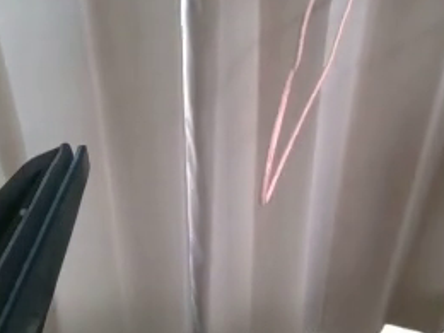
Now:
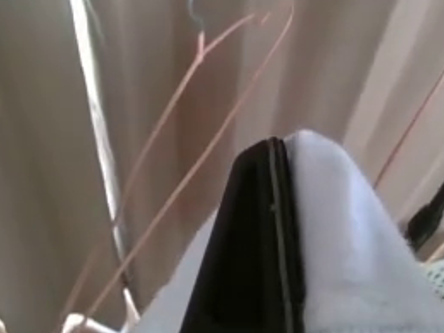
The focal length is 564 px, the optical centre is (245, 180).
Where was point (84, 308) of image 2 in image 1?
out of view
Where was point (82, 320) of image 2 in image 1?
out of view
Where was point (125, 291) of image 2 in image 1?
out of view
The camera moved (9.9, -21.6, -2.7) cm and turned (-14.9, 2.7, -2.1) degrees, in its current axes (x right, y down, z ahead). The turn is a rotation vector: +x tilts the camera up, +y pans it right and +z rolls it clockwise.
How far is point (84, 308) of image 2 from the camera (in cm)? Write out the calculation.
In image 1: out of view, so can't triangulate
Estimated depth ≈ 134.8 cm
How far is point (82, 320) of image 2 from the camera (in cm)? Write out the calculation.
In image 1: out of view, so can't triangulate
Estimated depth ≈ 140.0 cm
